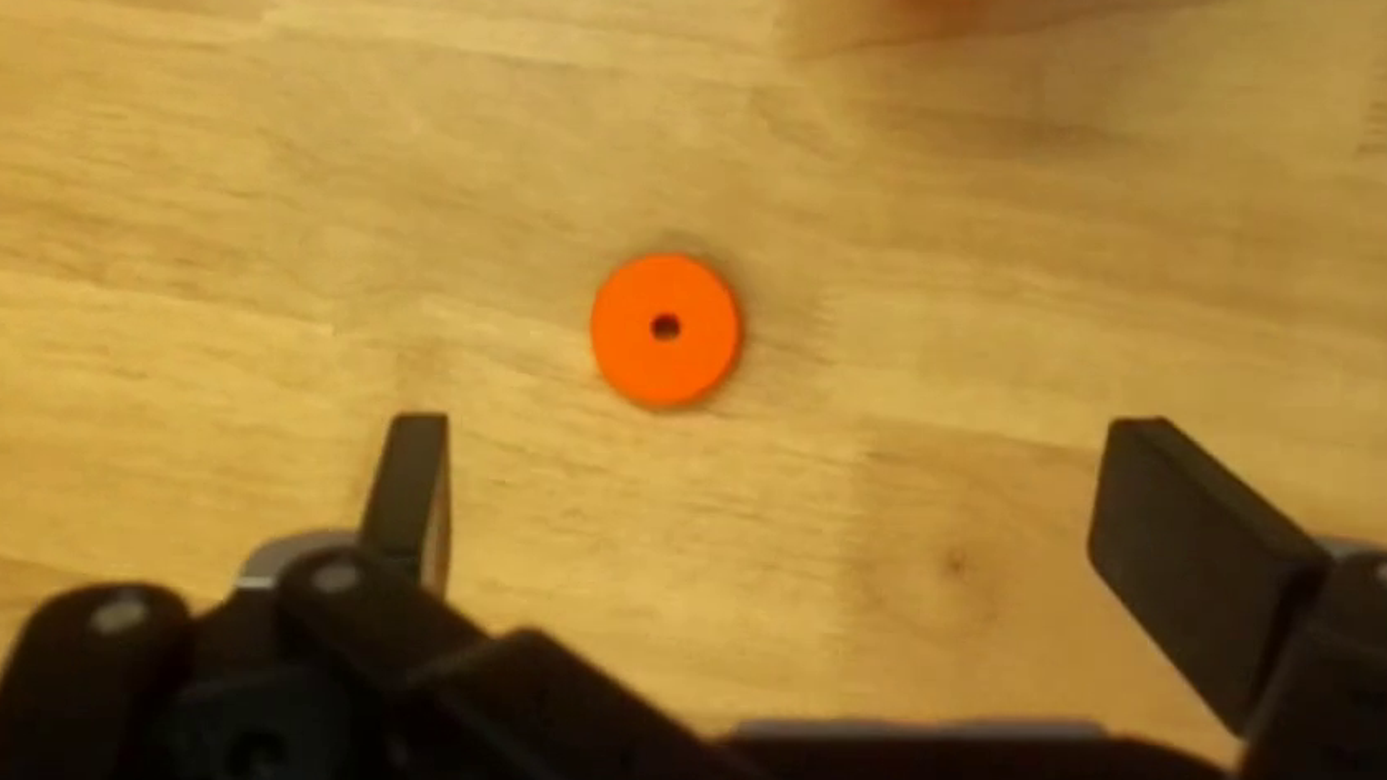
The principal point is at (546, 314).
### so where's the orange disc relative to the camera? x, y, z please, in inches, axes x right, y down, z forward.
(1.2, -0.1, 11.4)

